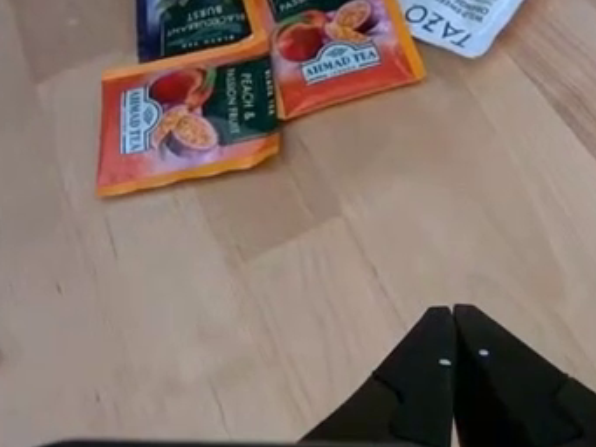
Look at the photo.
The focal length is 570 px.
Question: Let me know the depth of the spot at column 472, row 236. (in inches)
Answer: Roughly 7.7 inches from the viewpoint.

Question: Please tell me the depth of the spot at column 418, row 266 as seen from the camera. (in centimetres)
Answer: Its depth is about 19.5 centimetres.

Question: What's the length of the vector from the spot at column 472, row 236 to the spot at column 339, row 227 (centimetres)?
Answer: Around 4.8 centimetres, point to point.

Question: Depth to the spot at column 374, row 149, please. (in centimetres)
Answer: Close to 22.0 centimetres.

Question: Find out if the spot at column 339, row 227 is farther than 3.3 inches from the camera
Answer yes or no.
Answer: Yes

